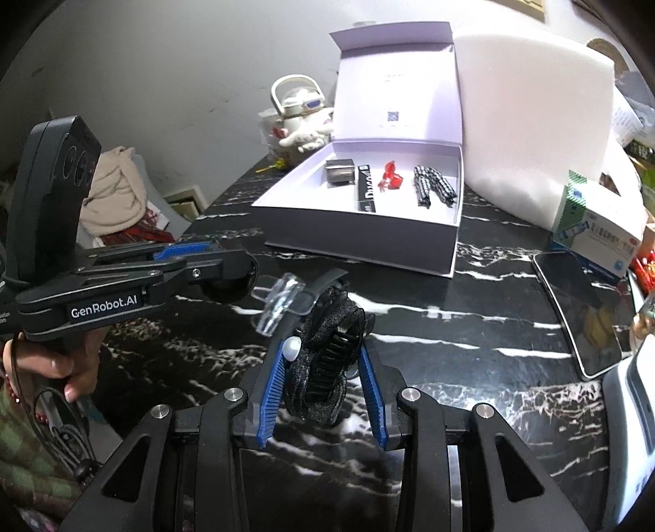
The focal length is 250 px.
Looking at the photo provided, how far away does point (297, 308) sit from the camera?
0.208 meters

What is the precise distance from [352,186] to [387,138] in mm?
102

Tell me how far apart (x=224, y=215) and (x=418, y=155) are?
34.3cm

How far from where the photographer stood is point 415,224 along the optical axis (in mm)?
197

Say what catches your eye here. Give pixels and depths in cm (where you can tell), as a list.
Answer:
- black mesh hair clip [328, 351]
- pearl [292, 347]: 10.5 cm
- phone [577, 311]

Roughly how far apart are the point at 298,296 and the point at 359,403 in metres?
0.103

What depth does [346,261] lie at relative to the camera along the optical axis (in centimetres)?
26.3

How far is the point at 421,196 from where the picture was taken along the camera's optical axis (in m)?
0.290

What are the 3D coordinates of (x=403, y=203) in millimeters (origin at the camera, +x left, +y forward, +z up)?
(-108, 313, 101)

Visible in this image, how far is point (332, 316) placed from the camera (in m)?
0.107

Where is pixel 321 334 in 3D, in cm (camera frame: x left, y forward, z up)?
(0.1, 10.5, -2.4)

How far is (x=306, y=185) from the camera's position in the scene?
0.361 meters

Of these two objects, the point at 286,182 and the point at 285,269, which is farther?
the point at 286,182

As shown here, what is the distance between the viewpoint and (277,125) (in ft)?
1.461

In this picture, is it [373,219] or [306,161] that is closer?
[373,219]

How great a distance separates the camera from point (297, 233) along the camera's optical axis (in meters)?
0.275

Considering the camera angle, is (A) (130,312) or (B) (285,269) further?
(B) (285,269)

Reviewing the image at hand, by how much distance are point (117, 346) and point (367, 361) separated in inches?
13.34
